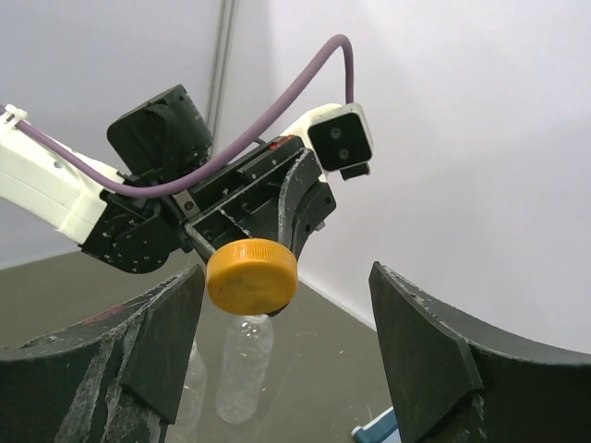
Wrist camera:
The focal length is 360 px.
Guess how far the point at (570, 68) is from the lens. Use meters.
About 0.540 meters from the camera.
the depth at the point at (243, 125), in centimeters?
The depth is 96.2 centimeters.
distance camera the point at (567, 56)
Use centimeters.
Looks like 54.0 centimeters.
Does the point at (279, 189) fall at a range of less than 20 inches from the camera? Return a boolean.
True
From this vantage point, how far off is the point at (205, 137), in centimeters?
Roughly 29.1 centimeters.
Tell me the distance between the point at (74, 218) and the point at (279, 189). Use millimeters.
They're about 175 millimeters apart.
